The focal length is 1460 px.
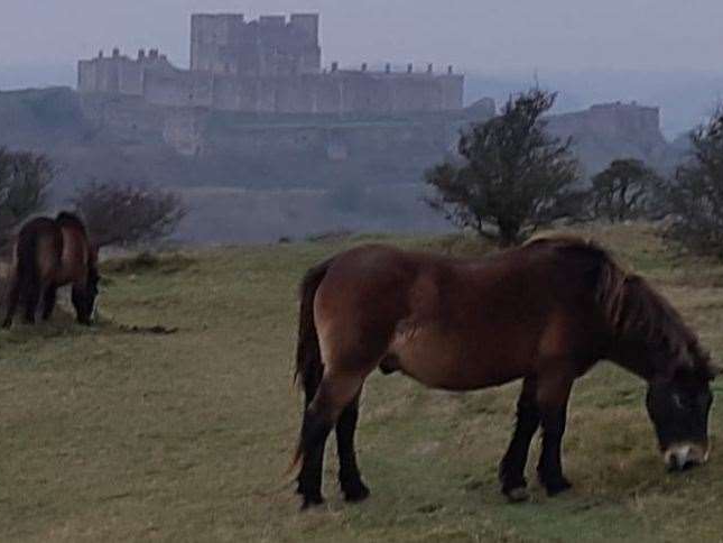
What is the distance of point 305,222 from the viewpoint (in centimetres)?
5209

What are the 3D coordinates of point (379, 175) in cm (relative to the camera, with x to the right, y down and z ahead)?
(74, -397, 6063)

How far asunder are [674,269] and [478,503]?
16.7 meters

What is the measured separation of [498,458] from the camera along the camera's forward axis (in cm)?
870

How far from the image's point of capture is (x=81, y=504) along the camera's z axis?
29.1 ft

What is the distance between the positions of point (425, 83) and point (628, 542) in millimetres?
73809

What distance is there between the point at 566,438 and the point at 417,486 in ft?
3.74

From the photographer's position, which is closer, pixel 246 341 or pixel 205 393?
pixel 205 393

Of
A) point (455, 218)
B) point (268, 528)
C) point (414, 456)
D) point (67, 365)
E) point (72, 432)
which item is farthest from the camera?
point (455, 218)

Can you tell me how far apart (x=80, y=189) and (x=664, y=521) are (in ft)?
115

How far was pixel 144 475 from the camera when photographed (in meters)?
9.64

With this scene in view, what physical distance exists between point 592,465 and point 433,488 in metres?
0.91

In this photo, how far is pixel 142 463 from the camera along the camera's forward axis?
33.0 ft

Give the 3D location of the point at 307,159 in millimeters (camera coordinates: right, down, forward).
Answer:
(-2372, -4916, 64494)

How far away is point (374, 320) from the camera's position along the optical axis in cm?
754

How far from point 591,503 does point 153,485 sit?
3035mm

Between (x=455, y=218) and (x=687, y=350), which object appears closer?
(x=687, y=350)

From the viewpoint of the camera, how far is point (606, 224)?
32.8 m

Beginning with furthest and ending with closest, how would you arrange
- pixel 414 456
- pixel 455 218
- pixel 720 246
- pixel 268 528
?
pixel 455 218
pixel 720 246
pixel 414 456
pixel 268 528

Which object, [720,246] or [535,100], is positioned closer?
[720,246]

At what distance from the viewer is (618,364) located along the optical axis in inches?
306

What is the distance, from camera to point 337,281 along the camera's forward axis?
7664 millimetres

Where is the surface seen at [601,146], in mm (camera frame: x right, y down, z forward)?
(10209, -5319, 62309)
